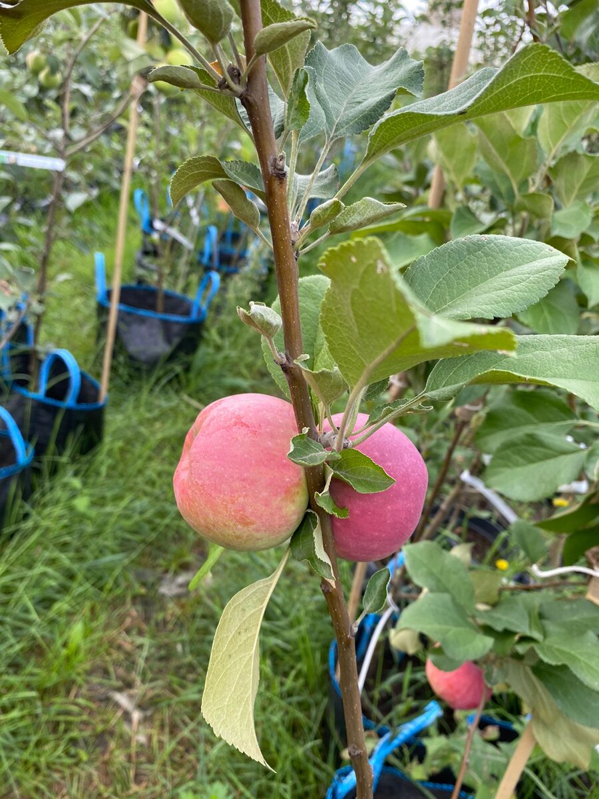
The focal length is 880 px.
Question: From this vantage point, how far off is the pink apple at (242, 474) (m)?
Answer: 0.423

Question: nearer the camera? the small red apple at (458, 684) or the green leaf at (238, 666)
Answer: green leaf

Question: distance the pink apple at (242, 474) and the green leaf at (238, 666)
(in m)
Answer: 0.093

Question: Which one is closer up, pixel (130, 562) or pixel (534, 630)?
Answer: pixel (534, 630)

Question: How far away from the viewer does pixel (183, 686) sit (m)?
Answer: 0.885

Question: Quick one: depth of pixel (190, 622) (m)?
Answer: 0.945

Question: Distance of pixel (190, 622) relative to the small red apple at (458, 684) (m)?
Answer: 0.358

